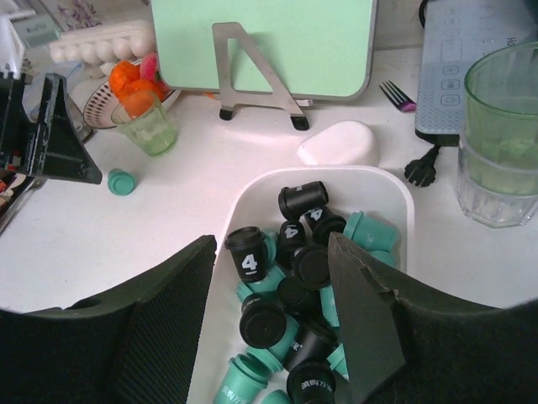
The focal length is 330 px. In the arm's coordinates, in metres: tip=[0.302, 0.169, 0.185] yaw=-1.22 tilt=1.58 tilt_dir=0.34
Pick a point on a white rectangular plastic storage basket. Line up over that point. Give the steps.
White rectangular plastic storage basket: pixel (357, 188)
Where the gripper would land: (320, 343)
Offset right in the image: about 0.052 m
Offset up in the image: about 0.131 m
Image right, in the arm's axes = (cos(yaw), sin(yaw)) = (cos(-1.22), sin(-1.22)) = (0.344, -0.939)
Image up, in the arm's axes = (-sin(yaw), cos(yaw)) = (0.939, 0.344)
Move = offset right * image right + offset up * image up = 0.052 * (0.344, -0.939) + 0.131 * (0.939, 0.344) = (0.141, -0.004) m
New position = tip + move = (0.302, 0.169) + (0.141, -0.004) = (0.443, 0.165) m
Length of the move = sqrt(0.141^2 + (-0.004)^2) = 0.141 m
Lined up before the move (within 0.02 m)? 0.141 >= 0.02, so no
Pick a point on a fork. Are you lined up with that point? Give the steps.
Fork: pixel (398, 98)
Where the gripper would land: (320, 343)
Offset right in the image: about 0.128 m
Offset up in the image: about 0.293 m
Image right, in the arm's axes = (cos(yaw), sin(yaw)) = (cos(-1.22), sin(-1.22)) = (0.344, -0.939)
Image up, in the arm's axes = (-sin(yaw), cos(yaw)) = (0.939, 0.344)
Move = offset right * image right + offset up * image up = 0.128 * (0.344, -0.939) + 0.293 * (0.939, 0.344) = (0.319, -0.019) m
New position = tip + move = (0.302, 0.169) + (0.319, -0.019) = (0.621, 0.150) m
Length of the move = sqrt(0.319^2 + (-0.019)^2) = 0.320 m
Lined up (within 0.02 m)? 0.320 >= 0.02, so no
